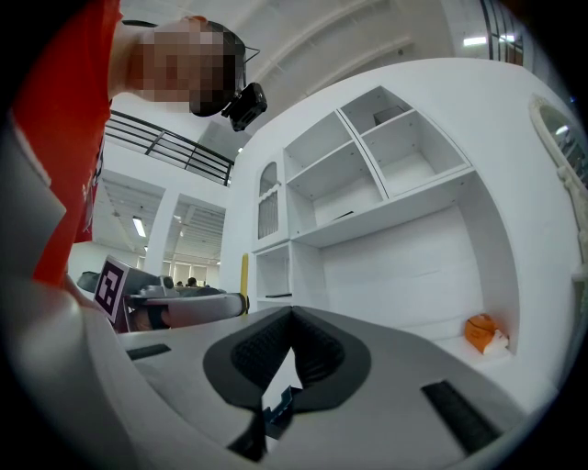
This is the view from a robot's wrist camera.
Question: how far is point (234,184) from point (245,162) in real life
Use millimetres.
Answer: 371 mm.

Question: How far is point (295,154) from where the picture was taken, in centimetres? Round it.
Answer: 80 cm.

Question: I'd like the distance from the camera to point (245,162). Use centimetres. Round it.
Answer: 187 cm.

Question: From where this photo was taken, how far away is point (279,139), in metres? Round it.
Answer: 1.33 m.

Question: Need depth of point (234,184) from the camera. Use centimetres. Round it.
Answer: 194 cm.

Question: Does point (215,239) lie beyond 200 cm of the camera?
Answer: Yes.

